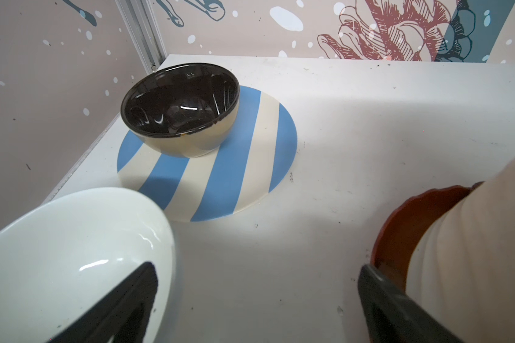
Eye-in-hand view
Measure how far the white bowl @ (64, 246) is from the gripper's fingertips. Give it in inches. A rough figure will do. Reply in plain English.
It measures 5 in.

